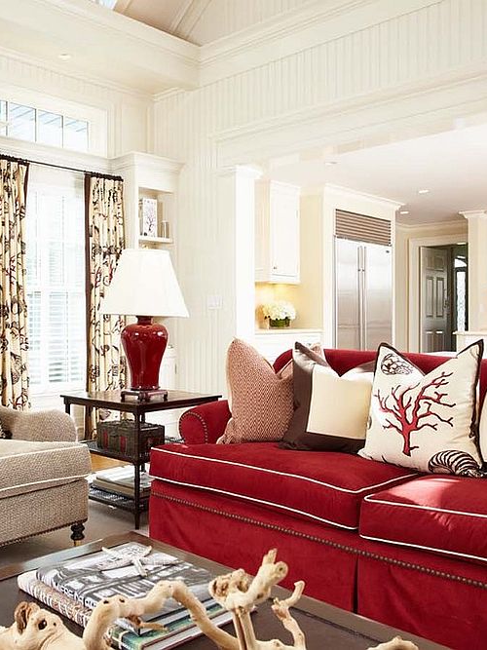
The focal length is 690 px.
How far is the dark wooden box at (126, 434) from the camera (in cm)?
350.2
